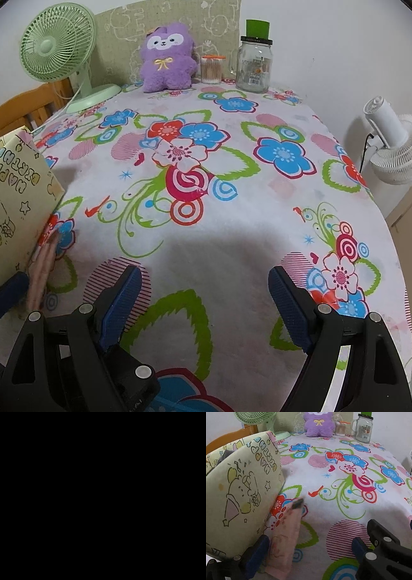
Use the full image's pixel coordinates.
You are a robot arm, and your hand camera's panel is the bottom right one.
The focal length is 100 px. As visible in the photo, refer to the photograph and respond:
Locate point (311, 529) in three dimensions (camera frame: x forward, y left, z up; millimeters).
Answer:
(123, -3, -40)

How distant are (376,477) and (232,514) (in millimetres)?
253

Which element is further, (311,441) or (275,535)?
(311,441)

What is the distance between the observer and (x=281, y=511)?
0.470ft

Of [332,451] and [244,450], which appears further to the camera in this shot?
[332,451]

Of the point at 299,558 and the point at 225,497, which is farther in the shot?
the point at 299,558

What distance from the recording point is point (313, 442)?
13.77 inches

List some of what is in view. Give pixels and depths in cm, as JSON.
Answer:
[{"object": "jar", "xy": [364, 428], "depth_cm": 34.6}, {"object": "desk", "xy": [342, 507], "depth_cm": 14.4}, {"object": "swab tub", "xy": [340, 428], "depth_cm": 41.5}, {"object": "plush toy", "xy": [319, 420], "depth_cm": 36.8}, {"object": "cushion", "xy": [229, 493], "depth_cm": 6.3}, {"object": "folded cloth", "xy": [283, 541], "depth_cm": 9.8}]

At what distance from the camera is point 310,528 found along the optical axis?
0.405 ft

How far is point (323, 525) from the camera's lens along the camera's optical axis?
0.125m

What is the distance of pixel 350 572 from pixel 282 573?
0.072 metres

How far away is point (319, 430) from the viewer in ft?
1.284

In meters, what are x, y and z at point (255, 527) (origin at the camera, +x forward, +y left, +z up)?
(0.100, 0.059, -0.033)

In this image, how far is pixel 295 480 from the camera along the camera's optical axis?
191 millimetres

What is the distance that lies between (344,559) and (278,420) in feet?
2.210

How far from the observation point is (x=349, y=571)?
0.083m

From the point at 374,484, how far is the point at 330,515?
0.122 meters

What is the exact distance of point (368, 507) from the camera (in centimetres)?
14.1
